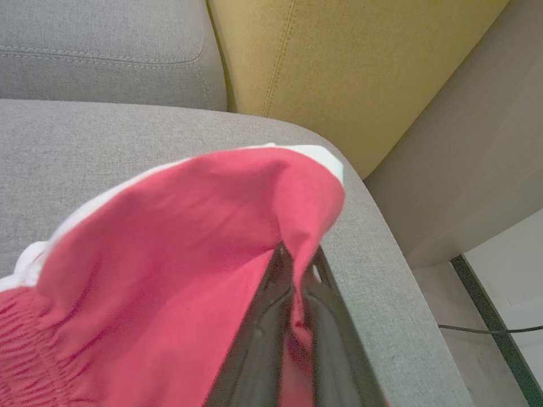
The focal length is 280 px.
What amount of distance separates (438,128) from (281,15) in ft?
1.014

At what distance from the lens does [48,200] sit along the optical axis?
0.176m

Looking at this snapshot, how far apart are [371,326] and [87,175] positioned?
0.217 m

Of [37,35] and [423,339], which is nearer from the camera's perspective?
[423,339]

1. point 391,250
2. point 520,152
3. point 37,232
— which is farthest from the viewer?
point 520,152

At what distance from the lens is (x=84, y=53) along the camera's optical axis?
1.082ft

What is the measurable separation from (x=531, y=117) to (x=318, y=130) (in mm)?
282

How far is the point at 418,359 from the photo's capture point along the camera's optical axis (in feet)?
0.581

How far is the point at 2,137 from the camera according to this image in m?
0.203

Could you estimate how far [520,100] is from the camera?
346mm

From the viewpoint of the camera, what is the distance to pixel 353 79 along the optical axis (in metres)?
0.373

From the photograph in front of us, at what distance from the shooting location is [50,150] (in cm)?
20.4

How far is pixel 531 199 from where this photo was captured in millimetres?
454

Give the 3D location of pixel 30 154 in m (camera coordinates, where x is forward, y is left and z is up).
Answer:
(0.197, 0.162, 0.033)

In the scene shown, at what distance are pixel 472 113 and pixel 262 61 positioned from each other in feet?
1.049

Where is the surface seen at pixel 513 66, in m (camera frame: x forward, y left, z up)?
(0.350, -0.322, 0.184)

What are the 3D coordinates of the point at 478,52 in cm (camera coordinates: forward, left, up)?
(38.7, -29.8, 21.9)

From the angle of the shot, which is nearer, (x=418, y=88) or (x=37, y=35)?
(x=37, y=35)

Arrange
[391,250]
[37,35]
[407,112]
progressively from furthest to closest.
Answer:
[407,112] > [37,35] > [391,250]

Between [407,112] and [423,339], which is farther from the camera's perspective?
[407,112]

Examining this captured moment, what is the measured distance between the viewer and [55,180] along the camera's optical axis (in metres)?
0.187

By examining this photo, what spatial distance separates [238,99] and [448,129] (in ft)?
1.119

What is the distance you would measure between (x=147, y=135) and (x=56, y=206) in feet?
0.301
